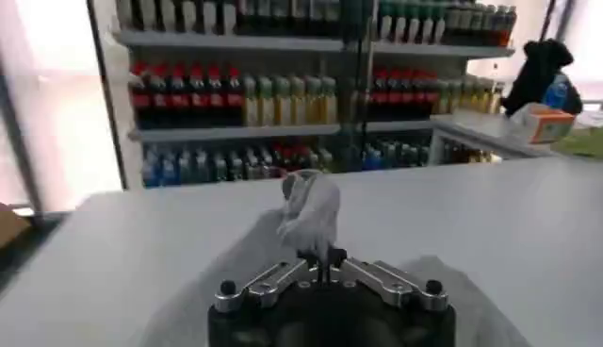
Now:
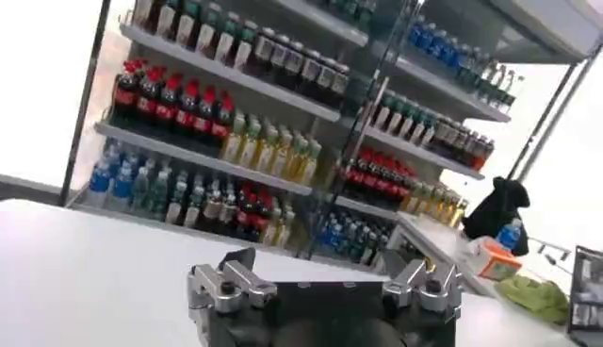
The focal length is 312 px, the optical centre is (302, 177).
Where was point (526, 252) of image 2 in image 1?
[580, 109]
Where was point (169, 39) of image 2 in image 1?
[158, 29]
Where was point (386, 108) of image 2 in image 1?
[387, 17]
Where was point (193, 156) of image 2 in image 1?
[221, 132]
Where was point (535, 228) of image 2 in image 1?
[590, 89]
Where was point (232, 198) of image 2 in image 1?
[269, 159]
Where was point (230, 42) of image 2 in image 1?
[214, 10]
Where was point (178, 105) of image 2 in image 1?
[190, 90]
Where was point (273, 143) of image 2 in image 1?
[289, 94]
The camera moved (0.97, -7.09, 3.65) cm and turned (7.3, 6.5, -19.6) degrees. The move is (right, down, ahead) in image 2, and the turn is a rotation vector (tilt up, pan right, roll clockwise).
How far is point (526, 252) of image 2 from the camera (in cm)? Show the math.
Same point in image 1: (580, 109)
Lens distortion: small
Corrected for the turn = (580, 109) rotated by (-7.3, -6.5, 19.6) degrees = (522, 235)
Shift in y = 235 - 252 = -17 px
Pixels from centre = 235 - 177 = 58 px
Depth = (focal length * move down - pixels from centre * move ahead) / shift = (312 * (-7.09) - 58 * 3.65) / (-17) = (-2212.08 - 211.7) / (-17) = -2423.78 / (-17) = 142.6 cm
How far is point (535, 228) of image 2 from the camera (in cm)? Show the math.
Same point in image 1: (590, 89)
Lens distortion: small
Corrected for the turn = (590, 89) rotated by (-7.3, -6.5, 19.6) degrees = (534, 221)
Shift in y = 221 - 228 = -7 px, too small to triangulate
Estimated depth: about 303.3 cm
